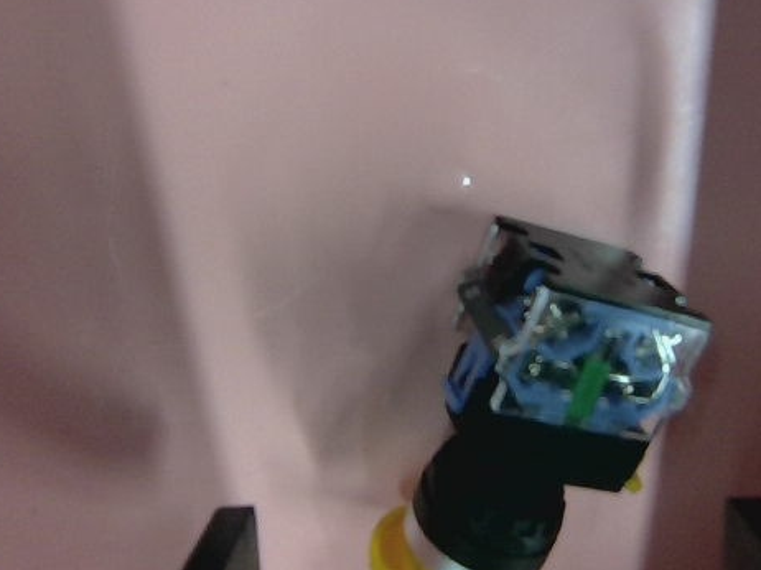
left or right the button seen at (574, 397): Right
